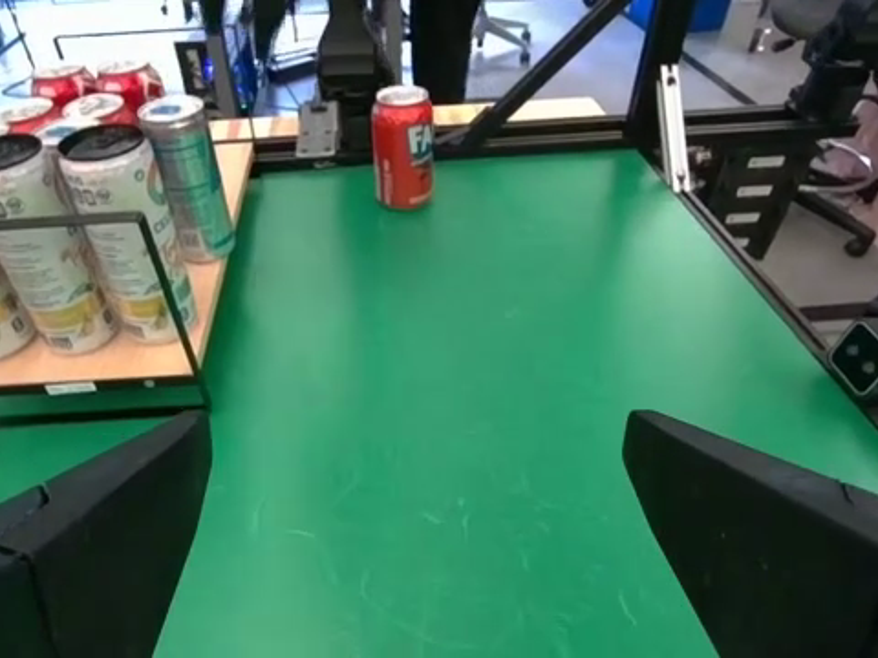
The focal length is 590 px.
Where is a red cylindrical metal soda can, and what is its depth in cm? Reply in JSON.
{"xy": [63, 83], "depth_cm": 56.5}
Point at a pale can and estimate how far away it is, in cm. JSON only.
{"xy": [108, 161], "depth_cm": 36.5}
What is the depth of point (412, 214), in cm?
68.0
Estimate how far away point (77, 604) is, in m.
0.066
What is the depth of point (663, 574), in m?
0.355
